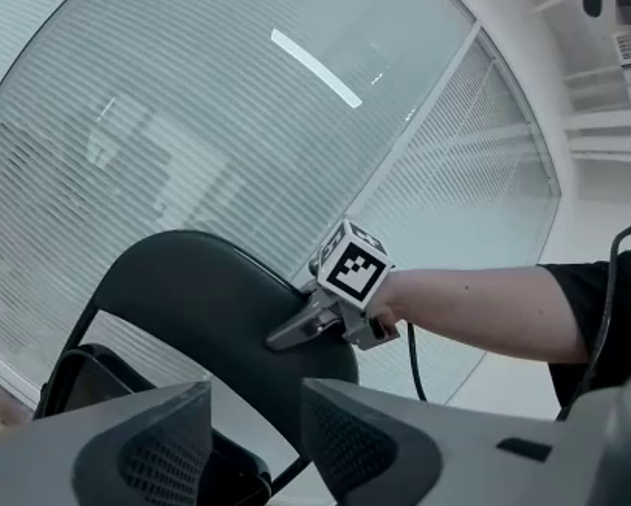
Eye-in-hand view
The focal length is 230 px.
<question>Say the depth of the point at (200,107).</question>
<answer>47.1 centimeters or so.</answer>
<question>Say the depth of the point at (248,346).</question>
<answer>30.5 centimeters or so.</answer>
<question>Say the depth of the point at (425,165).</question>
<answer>69.7 centimeters or so.</answer>
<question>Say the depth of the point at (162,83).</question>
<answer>43.1 centimeters or so.</answer>
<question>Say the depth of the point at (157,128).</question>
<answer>45.1 centimeters or so.</answer>
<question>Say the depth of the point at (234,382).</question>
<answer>29.5 centimeters or so.</answer>
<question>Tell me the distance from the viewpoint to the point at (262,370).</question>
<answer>Somewhere near 30.6 centimeters.</answer>
